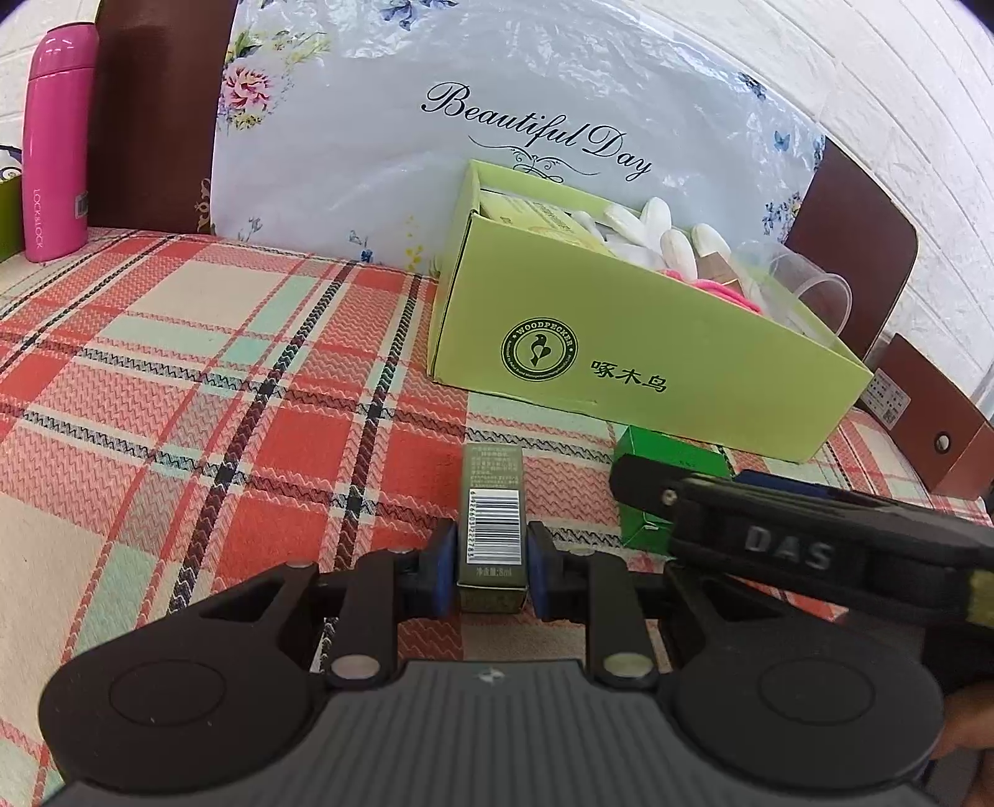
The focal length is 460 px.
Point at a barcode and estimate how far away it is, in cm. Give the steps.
Location: (495, 511)
Endpoints: (468, 526), (520, 526)
Span in the image = 520 - 468 = 52 px
Real span ≈ 1.5 cm
Depth = focal length × real span / span in the image = 460 × 1.5 / 52 = 13.3 cm
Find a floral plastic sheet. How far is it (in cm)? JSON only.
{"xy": [353, 110], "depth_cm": 25.7}
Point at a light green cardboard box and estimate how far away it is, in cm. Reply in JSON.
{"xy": [540, 320], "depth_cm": 20.4}
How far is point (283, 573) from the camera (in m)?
0.087
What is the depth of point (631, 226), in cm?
26.9
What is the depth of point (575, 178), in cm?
30.2
